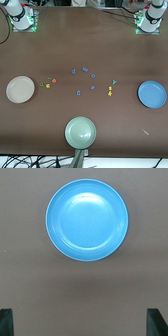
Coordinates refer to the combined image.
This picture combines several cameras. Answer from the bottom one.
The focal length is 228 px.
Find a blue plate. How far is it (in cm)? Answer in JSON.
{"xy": [86, 220], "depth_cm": 56.0}
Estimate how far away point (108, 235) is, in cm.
56.2
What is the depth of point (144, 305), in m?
0.586
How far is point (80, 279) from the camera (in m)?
0.583
